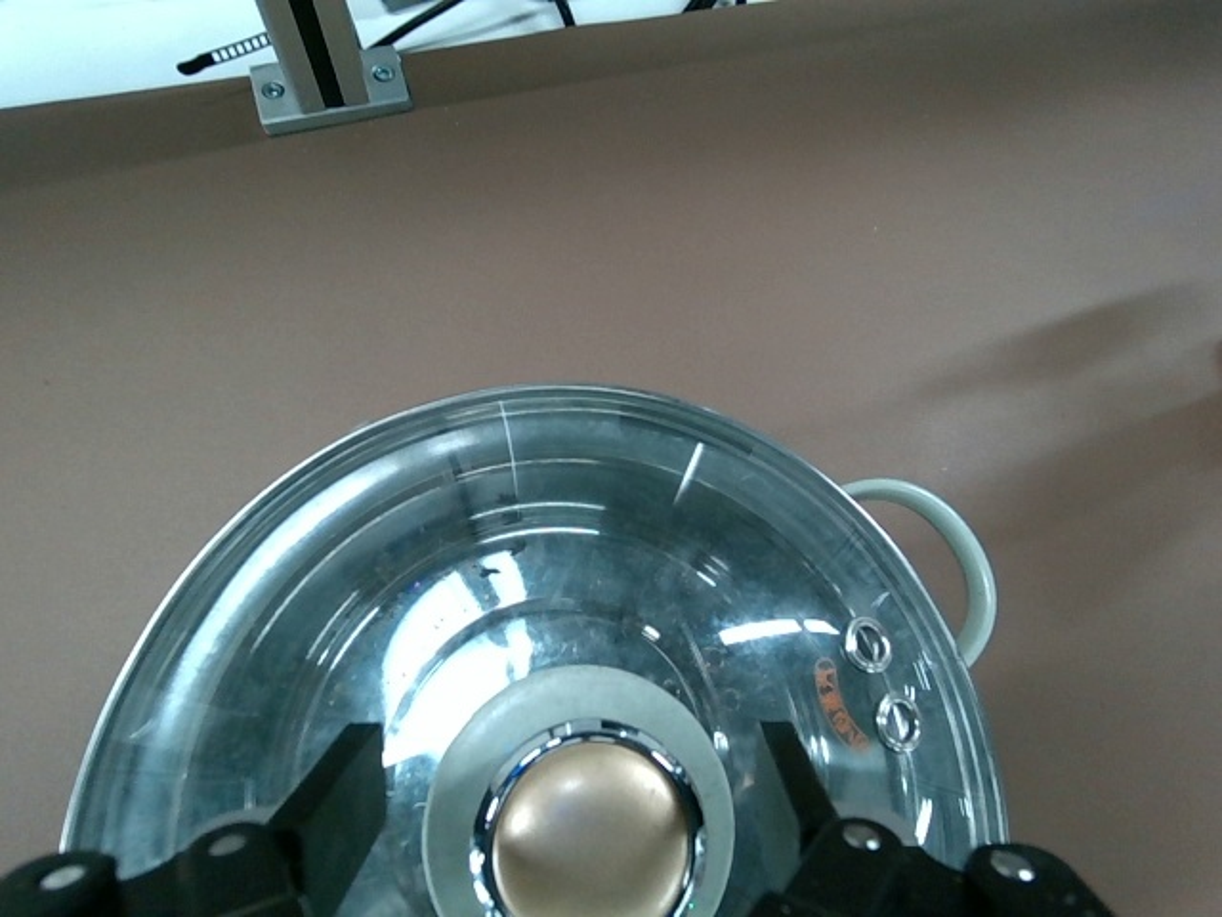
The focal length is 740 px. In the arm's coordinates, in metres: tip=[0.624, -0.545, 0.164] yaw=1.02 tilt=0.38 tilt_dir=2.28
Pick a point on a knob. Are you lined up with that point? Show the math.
Knob: pixel (594, 841)
Spot straight below the gripper: (570, 746)
Gap right in the picture ≈ 0.004 m
Gap up in the picture ≈ -0.015 m
Picture right, in the arm's axes = (cos(yaw), sin(yaw)) = (cos(1.02), sin(1.02)) = (0.523, 0.852)
Picture up, in the arm's axes = (-sin(yaw), cos(yaw)) = (-0.852, 0.523)
Move = gap right × picture right + gap up × picture up = 0.004 × (0.523, 0.852) + (-0.015) × (-0.852, 0.523) = (0.015, -0.004) m
New position = tip + move = (0.624, -0.545) + (0.015, -0.004) = (0.639, -0.549) m
Distance to move = √(0.015² + (-0.004)²) = 0.016 m
Lined up (within 0.02 m)? 0.016 < 0.02, so yes
